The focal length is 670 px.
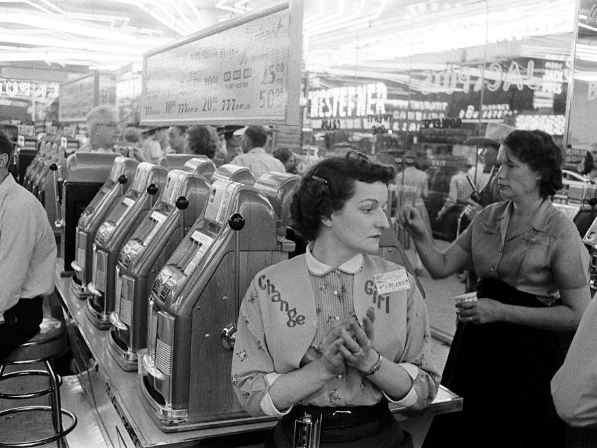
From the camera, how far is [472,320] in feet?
8.35

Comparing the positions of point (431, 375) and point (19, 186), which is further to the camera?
point (19, 186)

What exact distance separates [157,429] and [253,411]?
51 centimetres

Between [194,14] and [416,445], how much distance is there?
7.93 metres

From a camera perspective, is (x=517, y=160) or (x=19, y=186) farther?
(x=19, y=186)

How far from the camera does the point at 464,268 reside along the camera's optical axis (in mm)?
2937

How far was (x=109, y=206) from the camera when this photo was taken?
153 inches

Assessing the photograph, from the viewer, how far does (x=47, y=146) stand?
8266mm

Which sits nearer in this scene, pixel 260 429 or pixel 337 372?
pixel 337 372

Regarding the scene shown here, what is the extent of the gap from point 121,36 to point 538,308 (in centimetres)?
887

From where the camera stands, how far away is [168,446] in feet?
6.52

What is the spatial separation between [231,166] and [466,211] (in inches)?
147

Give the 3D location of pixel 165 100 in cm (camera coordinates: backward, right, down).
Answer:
(-485, -96, -89)

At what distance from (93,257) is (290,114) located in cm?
145

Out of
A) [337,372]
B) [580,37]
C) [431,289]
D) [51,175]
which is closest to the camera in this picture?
[337,372]

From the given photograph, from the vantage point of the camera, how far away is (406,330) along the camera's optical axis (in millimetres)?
1792

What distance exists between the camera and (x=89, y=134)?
540 cm

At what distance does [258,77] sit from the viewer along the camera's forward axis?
3.21 m

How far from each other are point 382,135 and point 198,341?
594cm

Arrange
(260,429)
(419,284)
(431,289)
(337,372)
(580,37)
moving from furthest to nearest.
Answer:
(431,289), (580,37), (419,284), (260,429), (337,372)

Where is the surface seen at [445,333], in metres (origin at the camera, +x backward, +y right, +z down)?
(-6.38, 1.40, 1.04)

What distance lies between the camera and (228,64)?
11.9 ft

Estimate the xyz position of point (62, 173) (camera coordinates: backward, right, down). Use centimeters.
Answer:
(-497, -173, -37)
